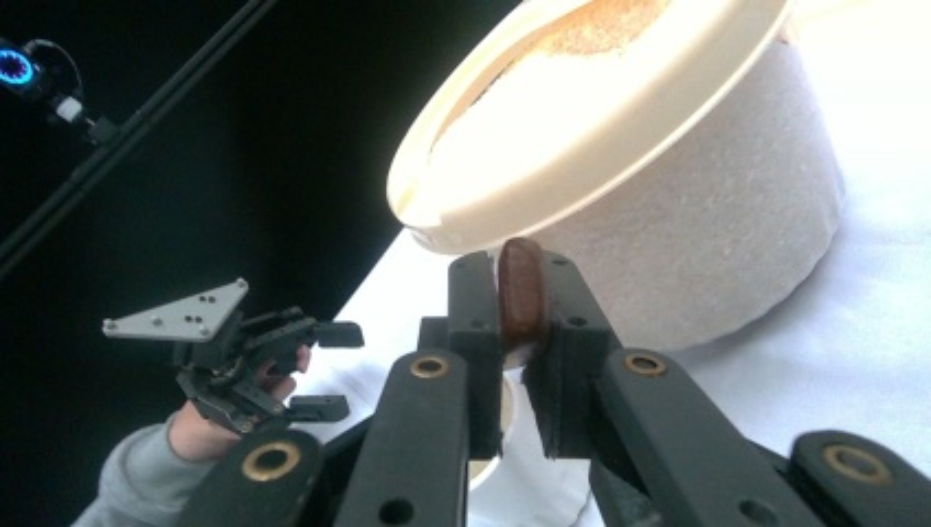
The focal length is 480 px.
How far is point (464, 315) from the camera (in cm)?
8.3
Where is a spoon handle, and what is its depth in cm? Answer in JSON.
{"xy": [521, 293], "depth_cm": 8.6}
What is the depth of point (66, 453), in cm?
99.5
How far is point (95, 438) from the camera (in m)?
1.02
